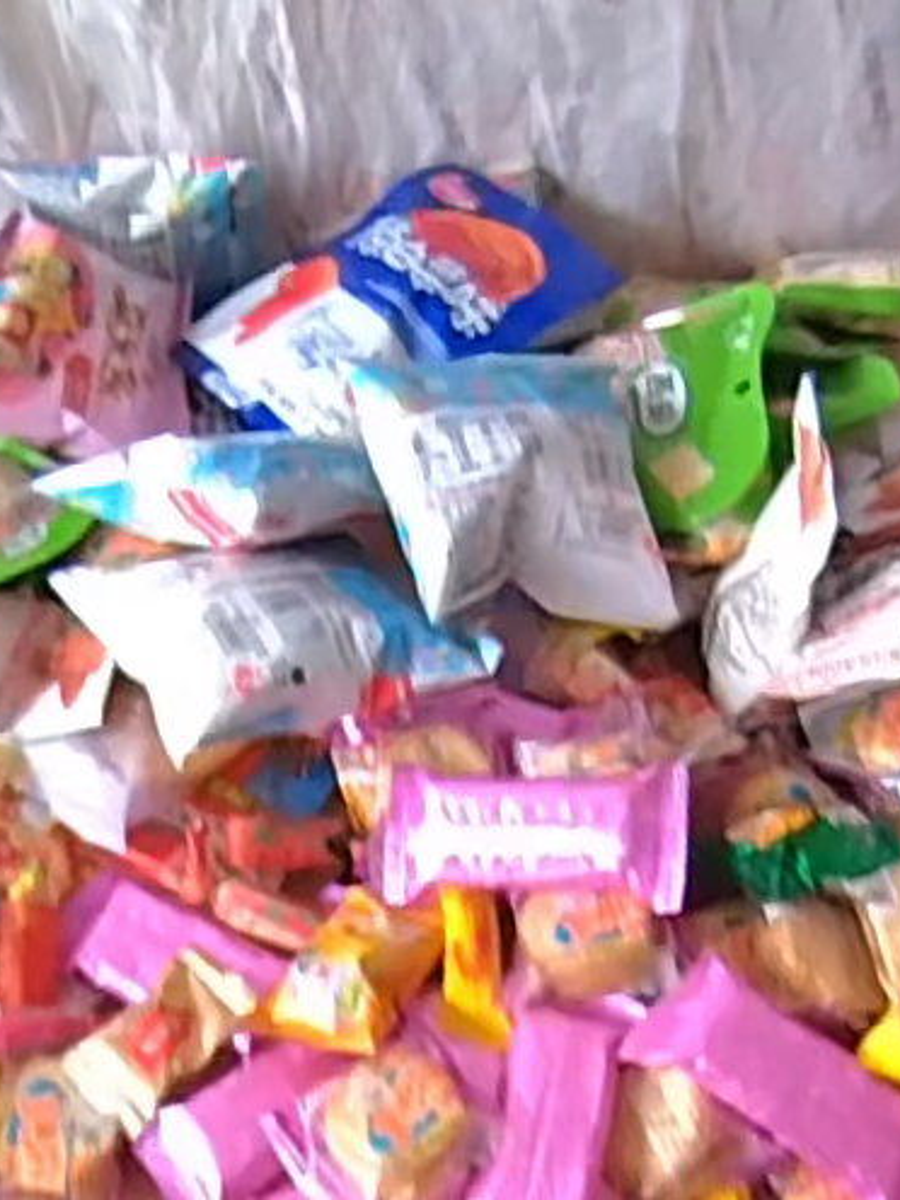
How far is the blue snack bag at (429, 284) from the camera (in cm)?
62.5
